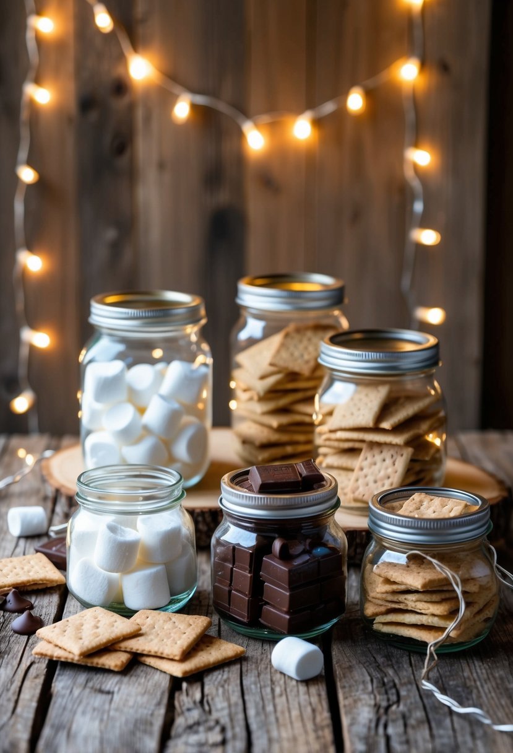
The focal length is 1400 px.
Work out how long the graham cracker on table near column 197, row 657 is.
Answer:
Around 6 cm
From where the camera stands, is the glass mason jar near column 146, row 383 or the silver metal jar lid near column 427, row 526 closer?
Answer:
The silver metal jar lid
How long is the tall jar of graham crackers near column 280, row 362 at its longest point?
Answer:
Around 13 cm
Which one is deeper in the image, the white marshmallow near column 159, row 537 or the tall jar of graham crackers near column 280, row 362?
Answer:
The tall jar of graham crackers
